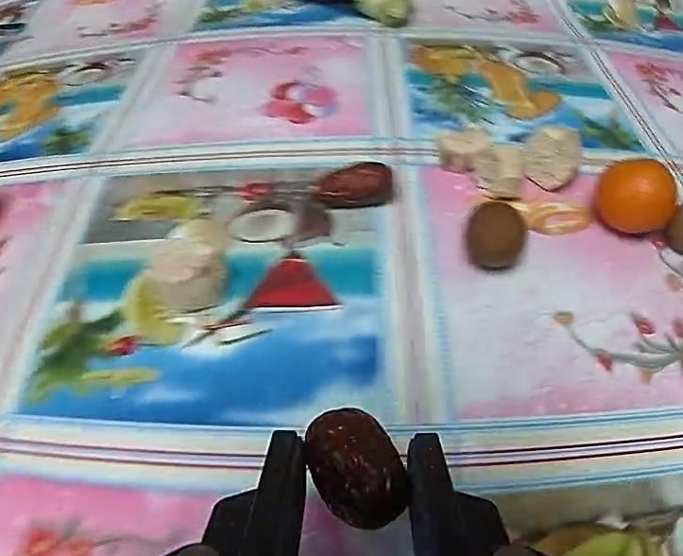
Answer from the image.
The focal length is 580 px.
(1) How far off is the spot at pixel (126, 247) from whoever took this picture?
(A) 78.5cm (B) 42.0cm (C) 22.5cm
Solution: (C) 22.5cm
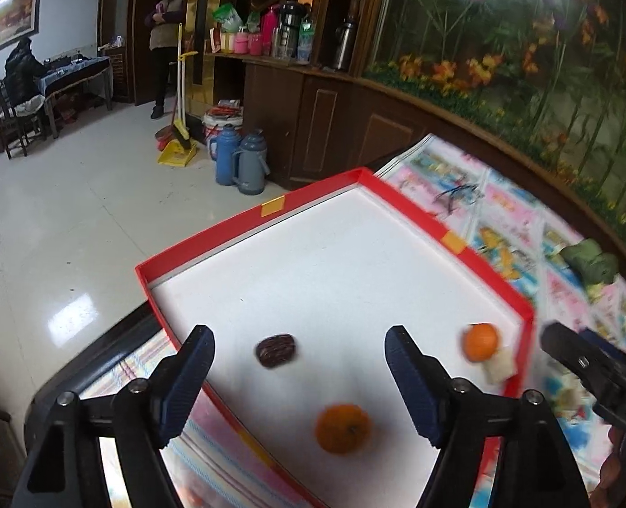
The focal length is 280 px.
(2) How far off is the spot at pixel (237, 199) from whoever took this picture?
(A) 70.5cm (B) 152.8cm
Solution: (B) 152.8cm
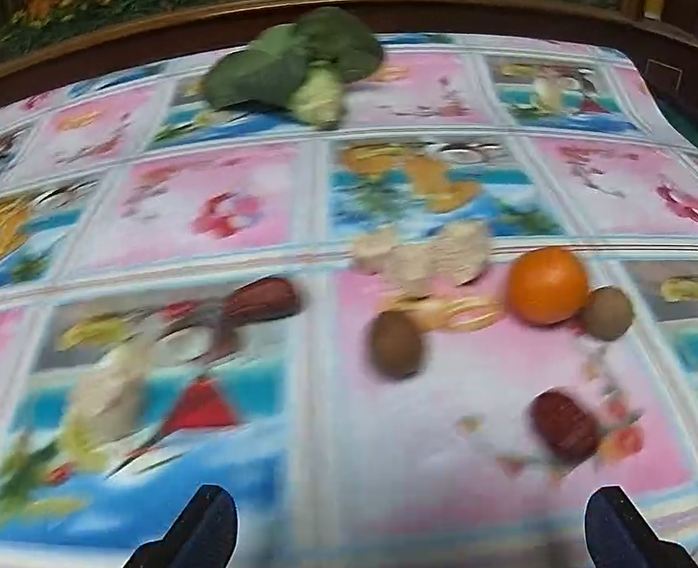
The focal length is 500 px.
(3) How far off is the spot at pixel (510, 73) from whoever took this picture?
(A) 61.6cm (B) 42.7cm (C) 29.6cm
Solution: (B) 42.7cm
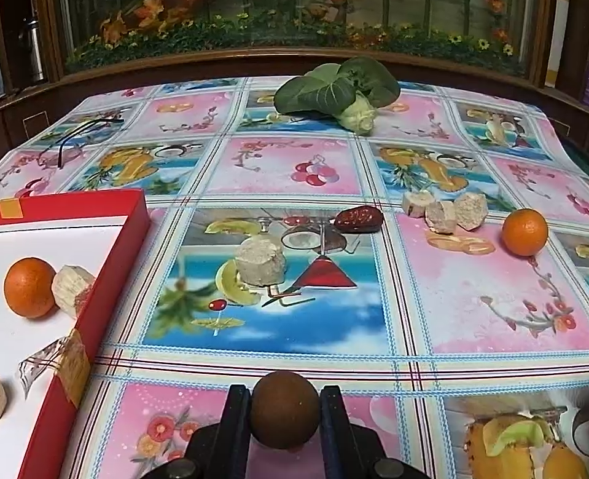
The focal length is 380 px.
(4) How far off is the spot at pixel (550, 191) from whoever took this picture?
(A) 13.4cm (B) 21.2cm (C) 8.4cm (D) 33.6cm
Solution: (D) 33.6cm
